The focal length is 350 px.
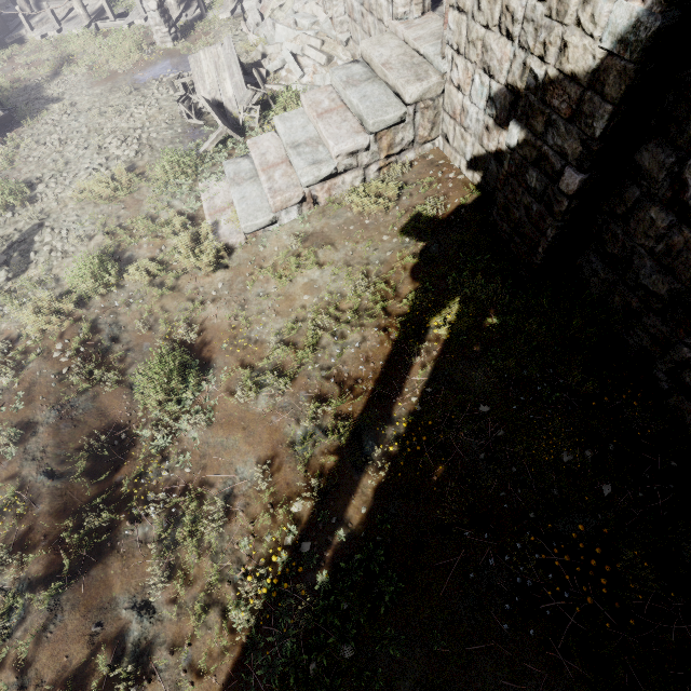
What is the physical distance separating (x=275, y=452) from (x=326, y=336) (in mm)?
2044

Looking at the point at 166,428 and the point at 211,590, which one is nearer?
the point at 211,590

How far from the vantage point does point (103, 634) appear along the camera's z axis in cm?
435

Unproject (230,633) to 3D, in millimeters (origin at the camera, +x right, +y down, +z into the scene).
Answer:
(-1401, 3507, 4211)

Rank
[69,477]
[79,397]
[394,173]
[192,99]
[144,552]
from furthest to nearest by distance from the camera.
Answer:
[192,99], [394,173], [79,397], [69,477], [144,552]

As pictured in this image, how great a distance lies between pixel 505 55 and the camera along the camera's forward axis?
4.62 meters

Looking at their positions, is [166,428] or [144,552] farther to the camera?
[166,428]

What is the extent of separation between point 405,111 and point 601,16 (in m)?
3.79

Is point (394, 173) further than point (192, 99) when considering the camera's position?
No

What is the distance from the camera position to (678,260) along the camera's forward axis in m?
3.42

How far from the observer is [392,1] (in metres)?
6.75

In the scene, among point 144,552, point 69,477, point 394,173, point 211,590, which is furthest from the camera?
point 394,173

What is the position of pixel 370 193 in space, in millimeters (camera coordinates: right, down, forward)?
(500, -2988, 6805)

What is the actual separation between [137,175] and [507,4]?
28.7ft

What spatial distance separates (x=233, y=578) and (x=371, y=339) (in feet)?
12.6

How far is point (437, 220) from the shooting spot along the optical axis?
20.2 ft

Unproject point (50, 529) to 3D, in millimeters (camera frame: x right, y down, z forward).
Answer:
(-4210, 2625, 4926)

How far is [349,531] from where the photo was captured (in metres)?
4.48

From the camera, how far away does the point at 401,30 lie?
22.2 ft

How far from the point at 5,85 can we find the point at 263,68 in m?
10.5

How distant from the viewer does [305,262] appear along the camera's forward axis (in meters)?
6.68

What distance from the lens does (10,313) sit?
23.1 ft

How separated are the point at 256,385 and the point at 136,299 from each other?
3.41 meters
